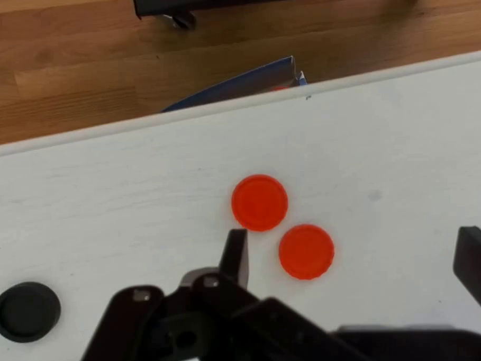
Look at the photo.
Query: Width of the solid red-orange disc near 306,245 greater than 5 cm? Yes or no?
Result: No
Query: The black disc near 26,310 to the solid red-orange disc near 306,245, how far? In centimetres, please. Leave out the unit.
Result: 15.3
